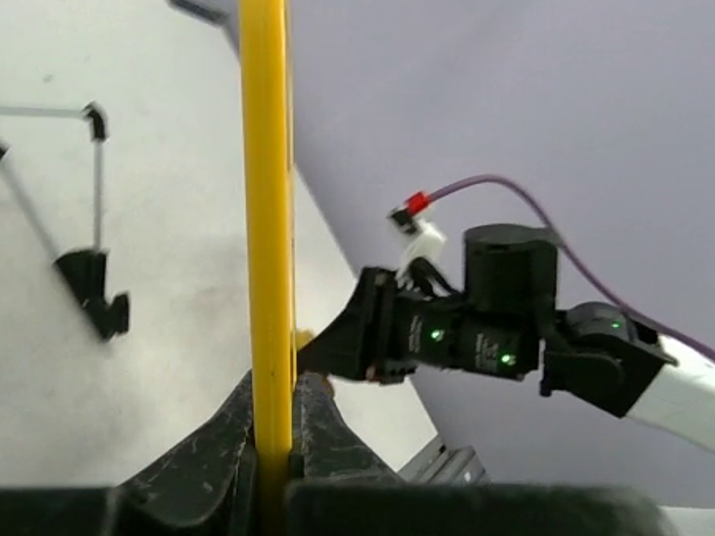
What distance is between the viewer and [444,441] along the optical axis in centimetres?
89.5

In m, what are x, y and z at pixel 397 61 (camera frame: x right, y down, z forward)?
(0.053, -0.281, 0.879)

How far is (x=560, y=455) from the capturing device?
0.834 meters

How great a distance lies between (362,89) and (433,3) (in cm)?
14.2

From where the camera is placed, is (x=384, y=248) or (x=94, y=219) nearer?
(x=94, y=219)

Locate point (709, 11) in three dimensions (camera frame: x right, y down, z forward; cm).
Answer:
(38.6, -28.0, 73.3)

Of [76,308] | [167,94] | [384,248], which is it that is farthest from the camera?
[384,248]

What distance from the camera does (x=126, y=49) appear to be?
2.250 ft

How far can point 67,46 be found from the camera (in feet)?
1.971

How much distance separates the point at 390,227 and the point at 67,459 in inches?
23.48

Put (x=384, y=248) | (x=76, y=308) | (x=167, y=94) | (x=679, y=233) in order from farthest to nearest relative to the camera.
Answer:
(x=384, y=248), (x=679, y=233), (x=167, y=94), (x=76, y=308)

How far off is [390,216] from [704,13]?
46.4 centimetres

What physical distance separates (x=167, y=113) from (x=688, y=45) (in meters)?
0.589

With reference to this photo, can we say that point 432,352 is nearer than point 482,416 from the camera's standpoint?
Yes

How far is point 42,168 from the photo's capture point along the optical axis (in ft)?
1.609

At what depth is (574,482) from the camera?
32.61 inches

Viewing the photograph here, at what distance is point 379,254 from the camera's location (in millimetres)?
906

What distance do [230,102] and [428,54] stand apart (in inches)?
10.71

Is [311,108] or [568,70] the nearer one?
[568,70]

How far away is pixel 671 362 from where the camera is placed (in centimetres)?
45.3

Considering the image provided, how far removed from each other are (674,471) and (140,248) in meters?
0.685

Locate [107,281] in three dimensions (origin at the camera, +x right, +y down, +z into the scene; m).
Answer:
(-0.201, 0.011, 0.486)

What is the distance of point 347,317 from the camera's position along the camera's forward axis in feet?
1.791
